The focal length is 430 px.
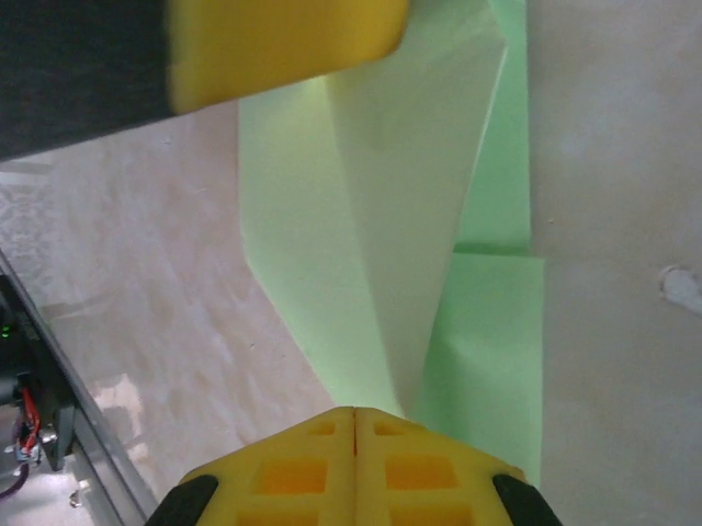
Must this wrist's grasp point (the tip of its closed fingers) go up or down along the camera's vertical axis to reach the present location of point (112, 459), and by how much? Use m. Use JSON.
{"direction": "down", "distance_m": 0.081}

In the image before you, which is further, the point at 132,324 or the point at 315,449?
the point at 132,324

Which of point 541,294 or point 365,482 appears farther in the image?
point 541,294

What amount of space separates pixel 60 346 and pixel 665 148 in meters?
0.357

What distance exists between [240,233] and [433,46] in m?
0.089

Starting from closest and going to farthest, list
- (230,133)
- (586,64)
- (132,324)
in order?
(586,64) → (230,133) → (132,324)

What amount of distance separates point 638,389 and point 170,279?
173 mm

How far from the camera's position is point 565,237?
8.3 cm

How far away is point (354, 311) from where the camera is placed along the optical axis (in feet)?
0.389

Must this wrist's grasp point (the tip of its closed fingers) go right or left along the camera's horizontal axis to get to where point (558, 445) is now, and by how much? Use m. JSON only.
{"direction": "right", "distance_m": 0.042}

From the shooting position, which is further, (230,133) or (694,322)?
(230,133)

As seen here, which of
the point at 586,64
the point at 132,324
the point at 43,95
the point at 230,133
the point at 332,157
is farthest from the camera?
the point at 132,324

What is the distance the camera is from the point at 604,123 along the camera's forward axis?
7.7 cm

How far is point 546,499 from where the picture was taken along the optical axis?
3.52 inches

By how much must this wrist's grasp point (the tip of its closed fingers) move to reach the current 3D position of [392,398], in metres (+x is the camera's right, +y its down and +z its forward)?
(0.010, -0.001, 0.018)

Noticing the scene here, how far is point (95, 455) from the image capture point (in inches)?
10.89

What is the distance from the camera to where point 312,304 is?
13.0cm

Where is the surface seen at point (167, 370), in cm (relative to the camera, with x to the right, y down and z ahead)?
(-8.5, 4.8, 19.8)

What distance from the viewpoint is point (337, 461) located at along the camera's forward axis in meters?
0.067

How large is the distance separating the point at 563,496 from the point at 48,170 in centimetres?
34.0

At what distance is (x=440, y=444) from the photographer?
0.239 ft

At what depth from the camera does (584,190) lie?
8.0 cm

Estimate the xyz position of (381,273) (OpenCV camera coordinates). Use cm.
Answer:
(0.8, 0.1, 11.1)

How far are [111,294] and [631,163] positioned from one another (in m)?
0.243

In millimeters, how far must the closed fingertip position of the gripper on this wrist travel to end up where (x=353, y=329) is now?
32

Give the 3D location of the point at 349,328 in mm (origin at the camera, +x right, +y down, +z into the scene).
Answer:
(-1, 17, 120)

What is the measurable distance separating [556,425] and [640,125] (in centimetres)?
5.9
